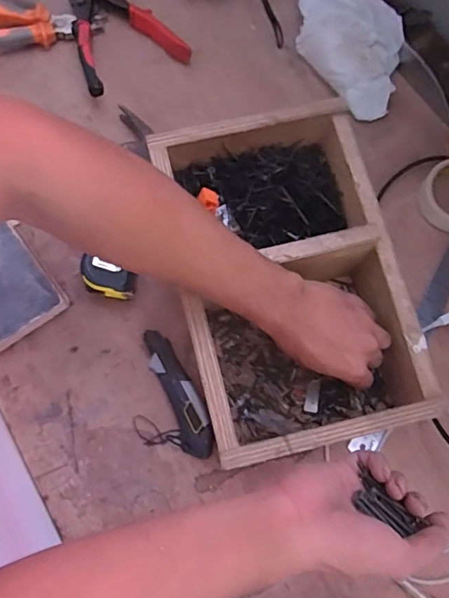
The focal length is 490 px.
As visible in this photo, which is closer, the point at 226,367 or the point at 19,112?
the point at 19,112

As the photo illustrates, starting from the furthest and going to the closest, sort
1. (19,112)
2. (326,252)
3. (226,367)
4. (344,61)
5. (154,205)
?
(344,61) > (226,367) > (326,252) > (154,205) > (19,112)

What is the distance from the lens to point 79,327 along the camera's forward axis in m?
0.57

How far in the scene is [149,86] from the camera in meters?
0.67

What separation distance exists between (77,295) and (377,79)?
1.508 ft

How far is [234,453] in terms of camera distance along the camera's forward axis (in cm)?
42.9

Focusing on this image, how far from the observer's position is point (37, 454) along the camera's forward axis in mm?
532

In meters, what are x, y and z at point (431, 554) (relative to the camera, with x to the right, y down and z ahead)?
(0.138, 0.171, 0.319)

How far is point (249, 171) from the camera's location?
1.793 feet

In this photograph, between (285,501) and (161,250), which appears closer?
(285,501)

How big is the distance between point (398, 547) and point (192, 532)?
130 mm

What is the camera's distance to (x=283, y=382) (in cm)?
53.1

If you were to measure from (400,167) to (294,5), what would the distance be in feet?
0.89

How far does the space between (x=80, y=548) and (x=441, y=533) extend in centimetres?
24.7

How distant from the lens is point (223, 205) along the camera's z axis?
1.780ft

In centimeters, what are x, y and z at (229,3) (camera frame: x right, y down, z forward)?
(0.7, -40.8, 71.2)

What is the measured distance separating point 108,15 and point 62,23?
6.7 cm

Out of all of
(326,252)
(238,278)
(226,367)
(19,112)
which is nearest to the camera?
(19,112)

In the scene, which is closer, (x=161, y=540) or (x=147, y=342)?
(x=161, y=540)

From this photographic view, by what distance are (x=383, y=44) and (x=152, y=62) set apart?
301 mm

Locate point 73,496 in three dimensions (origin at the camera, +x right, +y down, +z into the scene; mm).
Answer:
(-162, 213, 519)

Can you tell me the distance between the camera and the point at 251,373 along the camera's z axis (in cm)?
54.0

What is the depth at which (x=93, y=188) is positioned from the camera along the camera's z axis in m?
0.31
